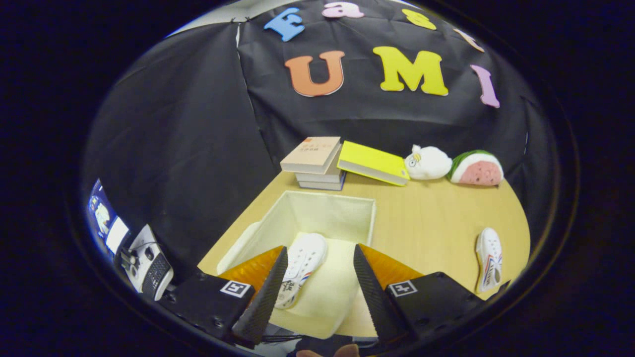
The distance from the camera to the white plush toy at (427, 162) comes out to four hundred eighty-seven millimetres.
A string stretched from the open cream fabric storage box at (342, 203) to the yellow book at (372, 162) would measure three hundred eleven millimetres.
Measured from the camera, the farther of the yellow book at (372, 162) and the spot at (298, 221) is the yellow book at (372, 162).
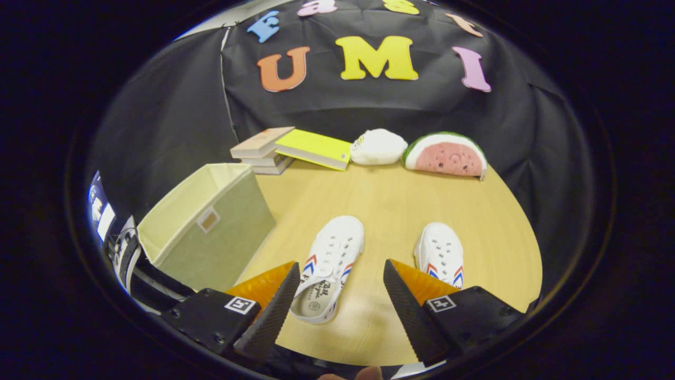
The distance from the camera to the spot at (338, 142) comes out to six hundred thirty-three millimetres.
A string stretched from the open fabric storage box at (211, 227) to the wooden table at (379, 200) would measure three hundred sixty-one millimetres.
Measured from the camera, the farther of the wooden table at (379, 200) and the open fabric storage box at (211, 227) is the wooden table.
